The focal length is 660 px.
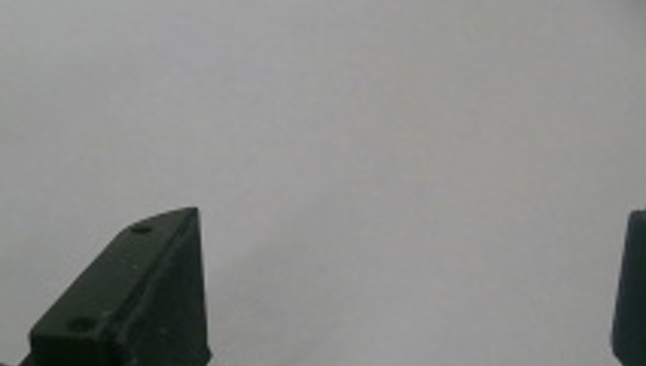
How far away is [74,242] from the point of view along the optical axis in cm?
16.7

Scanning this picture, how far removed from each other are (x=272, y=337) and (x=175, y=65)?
9.2 cm

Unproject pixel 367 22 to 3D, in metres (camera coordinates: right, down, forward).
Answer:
(0.016, -0.058, 0.248)

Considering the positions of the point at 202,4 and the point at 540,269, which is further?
the point at 202,4

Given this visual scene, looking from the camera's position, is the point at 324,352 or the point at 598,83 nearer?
the point at 324,352

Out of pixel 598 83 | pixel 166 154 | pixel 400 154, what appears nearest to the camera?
pixel 166 154

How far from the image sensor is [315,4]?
0.245 metres

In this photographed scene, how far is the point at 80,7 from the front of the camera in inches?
8.35

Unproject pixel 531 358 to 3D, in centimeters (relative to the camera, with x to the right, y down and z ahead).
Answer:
(6.1, 5.1, 18.6)

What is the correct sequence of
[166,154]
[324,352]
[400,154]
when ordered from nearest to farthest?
[324,352] < [166,154] < [400,154]

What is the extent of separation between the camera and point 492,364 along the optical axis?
0.181 meters

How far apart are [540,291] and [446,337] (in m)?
0.039

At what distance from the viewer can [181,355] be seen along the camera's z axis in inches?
3.63

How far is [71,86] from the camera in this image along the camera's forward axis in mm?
194

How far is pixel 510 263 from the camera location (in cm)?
20.4

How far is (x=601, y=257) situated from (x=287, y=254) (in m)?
0.108

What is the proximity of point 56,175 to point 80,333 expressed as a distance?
0.117 meters

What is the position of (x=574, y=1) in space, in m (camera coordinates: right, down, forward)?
(0.112, -0.080, 0.298)

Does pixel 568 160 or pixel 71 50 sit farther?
pixel 568 160

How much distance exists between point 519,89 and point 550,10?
0.187 feet

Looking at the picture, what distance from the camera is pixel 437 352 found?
17.8 centimetres

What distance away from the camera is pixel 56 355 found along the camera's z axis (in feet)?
0.225
